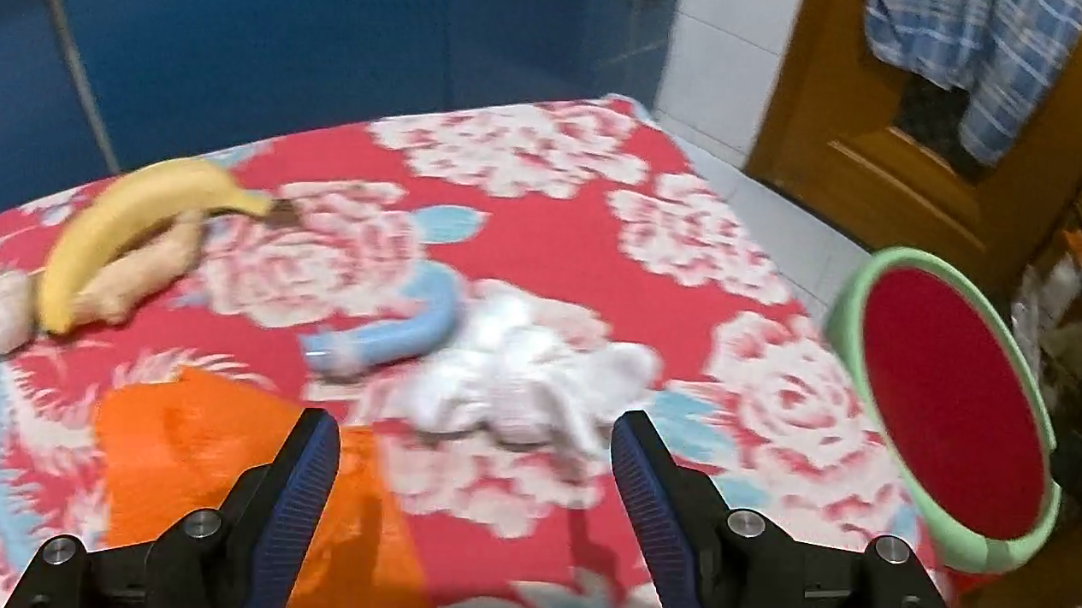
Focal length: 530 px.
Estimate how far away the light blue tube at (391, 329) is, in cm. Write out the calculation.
Actual size ≈ 7.4 cm
Edges: (318, 376), (462, 284)
Size in the image = sqrt((462 - 318)^2 + (376 - 284)^2) = 171 px
Depth = focal length * actual size / size in the image = 530 * 7.4 / 171 = 22.9 cm
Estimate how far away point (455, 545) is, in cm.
17.3
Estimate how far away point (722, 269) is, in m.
0.27
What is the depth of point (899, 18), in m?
0.72
